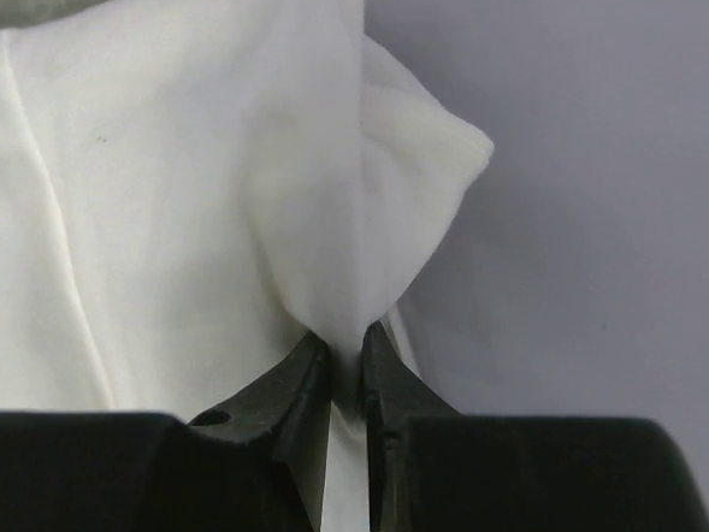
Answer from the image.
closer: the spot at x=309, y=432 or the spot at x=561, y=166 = spot at x=309, y=432
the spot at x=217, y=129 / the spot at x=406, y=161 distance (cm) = 6.4
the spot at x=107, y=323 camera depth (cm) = 17.2
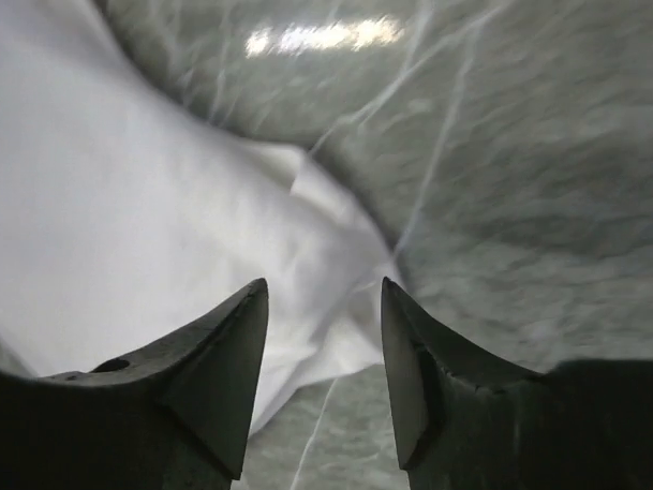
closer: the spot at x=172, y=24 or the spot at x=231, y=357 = spot at x=231, y=357
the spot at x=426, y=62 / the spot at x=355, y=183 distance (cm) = 5.5
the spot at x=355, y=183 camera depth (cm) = 17.9
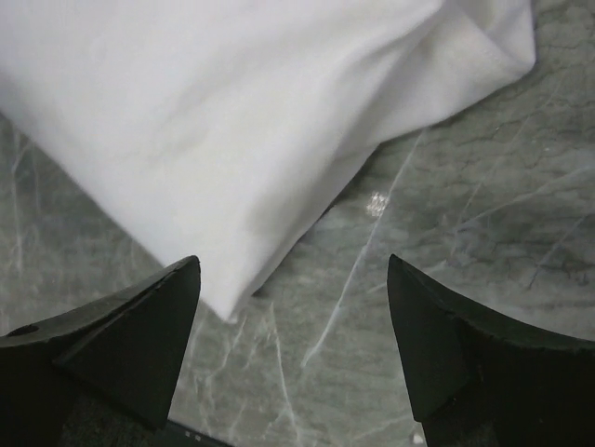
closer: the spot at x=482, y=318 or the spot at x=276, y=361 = spot at x=482, y=318
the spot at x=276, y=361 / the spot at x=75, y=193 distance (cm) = 19.8
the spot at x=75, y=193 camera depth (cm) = 27.8
